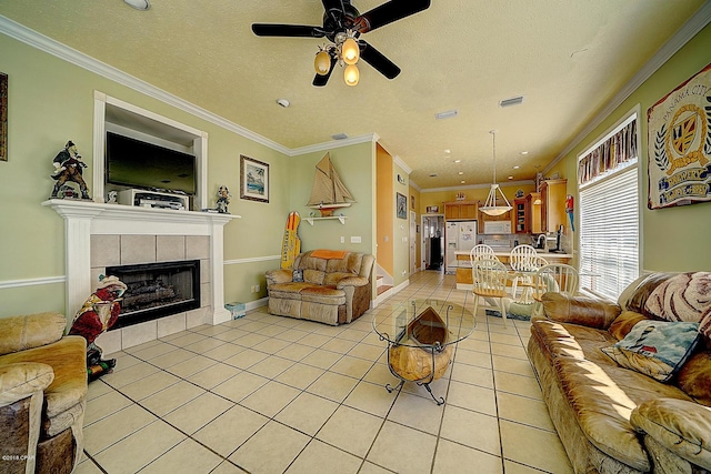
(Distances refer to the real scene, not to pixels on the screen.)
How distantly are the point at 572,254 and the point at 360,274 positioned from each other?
3.87 metres

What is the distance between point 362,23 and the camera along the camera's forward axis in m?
1.65

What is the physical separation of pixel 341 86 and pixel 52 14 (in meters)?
2.38

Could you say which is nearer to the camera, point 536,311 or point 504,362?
point 504,362

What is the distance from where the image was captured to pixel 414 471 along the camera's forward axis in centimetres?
130

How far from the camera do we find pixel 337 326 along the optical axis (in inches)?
134

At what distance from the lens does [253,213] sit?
4.21 metres

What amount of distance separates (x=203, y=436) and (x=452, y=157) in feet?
19.0

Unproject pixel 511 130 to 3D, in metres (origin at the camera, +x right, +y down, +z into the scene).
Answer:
(2.54, -1.74, 4.04)

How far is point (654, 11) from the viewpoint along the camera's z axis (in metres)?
1.88

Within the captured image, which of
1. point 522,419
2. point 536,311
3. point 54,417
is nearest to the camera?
point 54,417

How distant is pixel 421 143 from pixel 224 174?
3416mm

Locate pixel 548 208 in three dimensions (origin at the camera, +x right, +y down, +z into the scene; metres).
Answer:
(3.86, -0.58, 4.97)

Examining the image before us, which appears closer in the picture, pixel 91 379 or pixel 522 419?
pixel 522 419

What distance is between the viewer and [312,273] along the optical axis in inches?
160

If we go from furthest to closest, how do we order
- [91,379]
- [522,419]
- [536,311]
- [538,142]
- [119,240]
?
[538,142] → [536,311] → [119,240] → [91,379] → [522,419]

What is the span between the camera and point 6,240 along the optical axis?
2.06 metres

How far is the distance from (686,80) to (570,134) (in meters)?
2.47

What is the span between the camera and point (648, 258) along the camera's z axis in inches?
99.0

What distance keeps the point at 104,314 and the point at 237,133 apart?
291 cm

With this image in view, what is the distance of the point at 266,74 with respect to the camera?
8.62 ft

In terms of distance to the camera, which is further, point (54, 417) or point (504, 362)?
point (504, 362)

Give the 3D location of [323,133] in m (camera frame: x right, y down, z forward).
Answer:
(-0.53, -1.73, 4.16)
